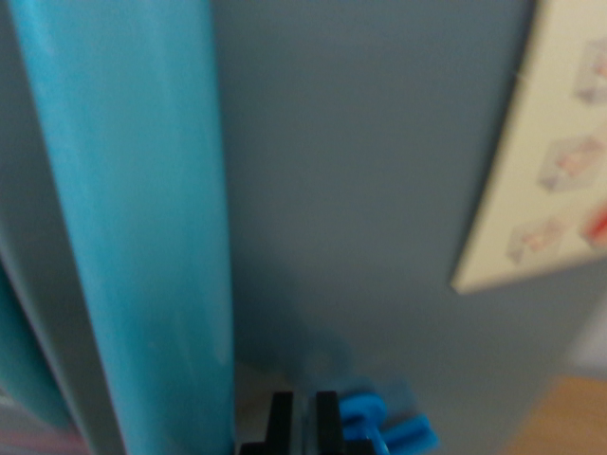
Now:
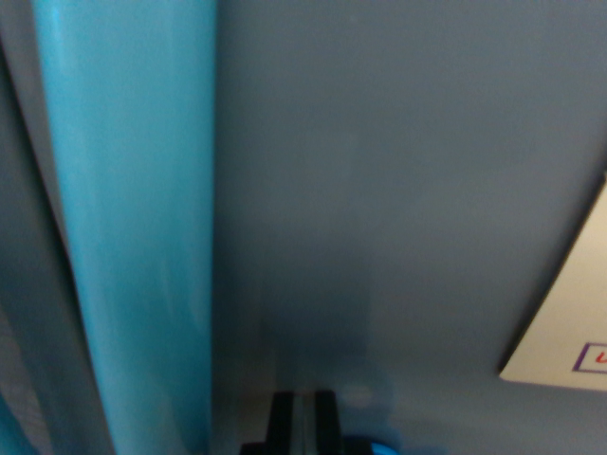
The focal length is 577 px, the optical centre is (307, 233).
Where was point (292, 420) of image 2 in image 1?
on the gripper
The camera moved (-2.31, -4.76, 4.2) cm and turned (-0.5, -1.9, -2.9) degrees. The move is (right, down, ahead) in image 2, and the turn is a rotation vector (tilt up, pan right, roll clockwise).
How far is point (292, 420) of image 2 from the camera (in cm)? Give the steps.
Same point in image 1: it moves with the camera, so can't triangulate
Depth ≈ 13.2 cm
